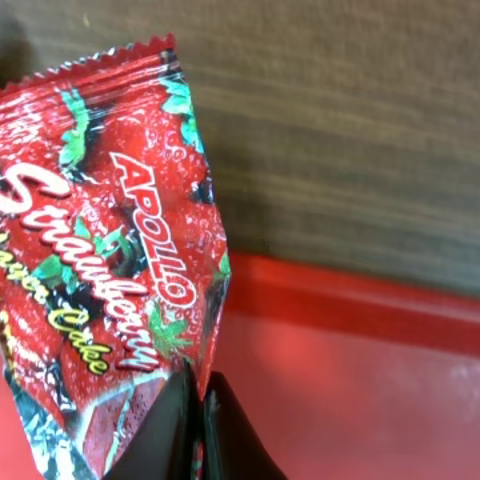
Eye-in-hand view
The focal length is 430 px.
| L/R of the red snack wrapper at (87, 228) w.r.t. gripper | Left |
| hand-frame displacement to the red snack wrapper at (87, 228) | 2.2 cm left; 3.5 cm up; 1.0 cm forward |
